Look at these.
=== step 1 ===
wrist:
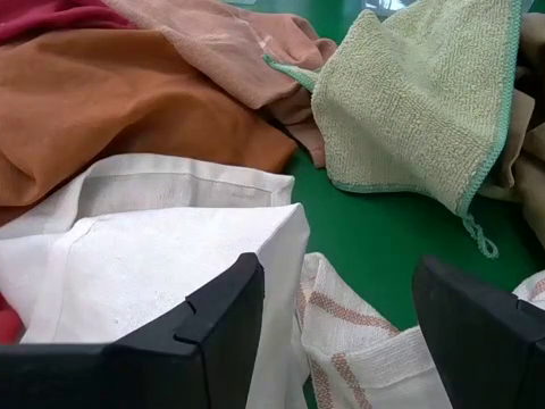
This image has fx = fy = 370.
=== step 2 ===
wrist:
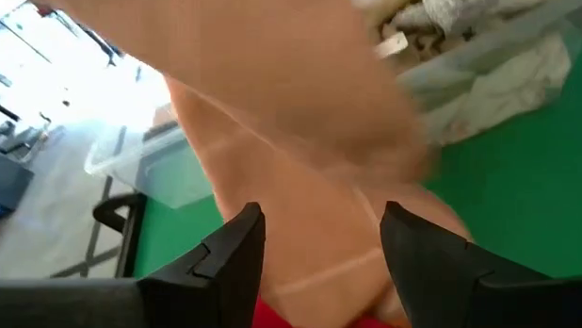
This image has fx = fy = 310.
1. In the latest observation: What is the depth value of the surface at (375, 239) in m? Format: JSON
{"answer_m": 0.255}
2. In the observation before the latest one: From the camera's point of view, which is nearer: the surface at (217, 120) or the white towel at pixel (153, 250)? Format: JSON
{"answer": "white towel at pixel (153, 250)"}
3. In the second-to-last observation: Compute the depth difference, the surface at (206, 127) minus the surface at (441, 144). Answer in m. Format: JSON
{"answer_m": 0.053}
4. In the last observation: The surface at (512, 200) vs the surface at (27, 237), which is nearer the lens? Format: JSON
{"answer": "surface at (512, 200)"}
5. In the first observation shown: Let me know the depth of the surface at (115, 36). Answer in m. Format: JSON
{"answer_m": 0.245}
